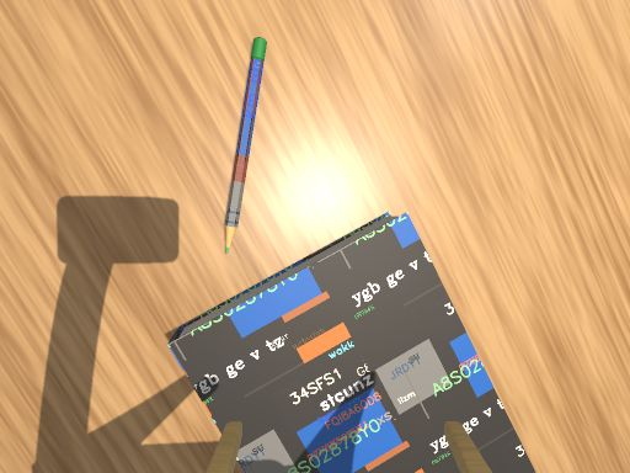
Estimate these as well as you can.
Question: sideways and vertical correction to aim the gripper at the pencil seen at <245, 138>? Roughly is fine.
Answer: 48mm left, then 98mm up

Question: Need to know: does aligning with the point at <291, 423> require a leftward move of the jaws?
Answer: Yes

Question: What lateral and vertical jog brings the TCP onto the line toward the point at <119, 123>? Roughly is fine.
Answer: 115mm left, then 105mm up

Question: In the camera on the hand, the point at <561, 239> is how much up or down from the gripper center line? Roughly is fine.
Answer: 35mm up

